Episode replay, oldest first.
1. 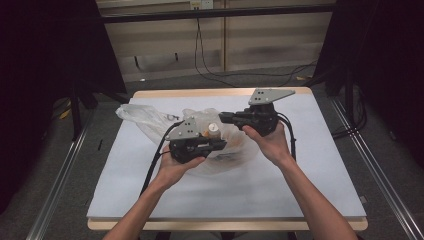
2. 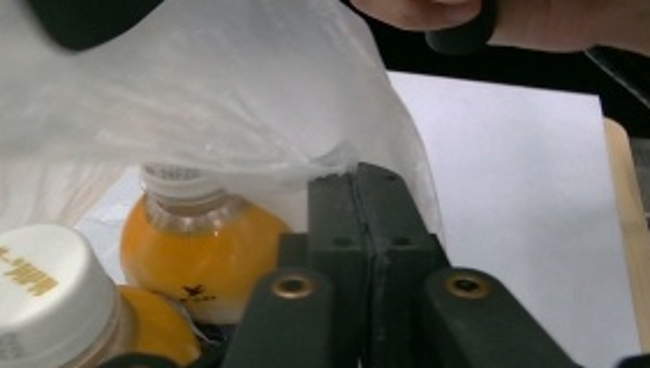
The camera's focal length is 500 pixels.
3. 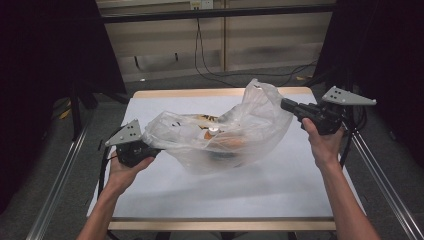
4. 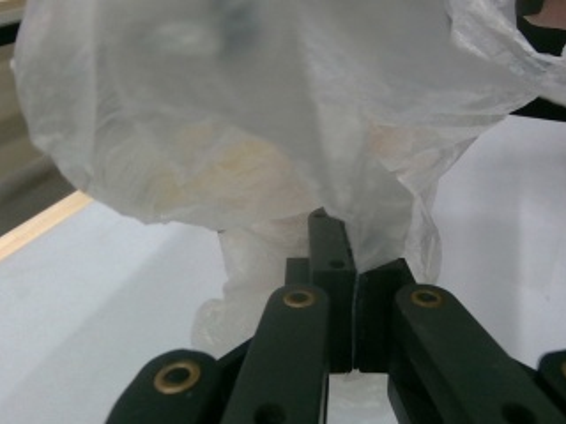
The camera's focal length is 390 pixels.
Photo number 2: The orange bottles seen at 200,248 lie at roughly 15.4 centimeters from the camera.
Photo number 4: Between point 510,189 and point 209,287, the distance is 33.3 centimeters.
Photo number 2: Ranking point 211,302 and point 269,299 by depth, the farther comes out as point 211,302.
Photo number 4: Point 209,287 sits 34.0 centimeters from the camera.
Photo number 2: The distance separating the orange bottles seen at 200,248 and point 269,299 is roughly 9.3 centimeters.
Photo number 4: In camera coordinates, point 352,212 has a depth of 10.6 centimeters.
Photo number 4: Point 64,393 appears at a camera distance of 27.6 centimeters.
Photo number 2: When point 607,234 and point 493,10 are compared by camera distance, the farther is point 607,234.
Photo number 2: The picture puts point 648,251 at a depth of 33.8 centimeters.
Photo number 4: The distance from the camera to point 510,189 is 40.7 centimeters.
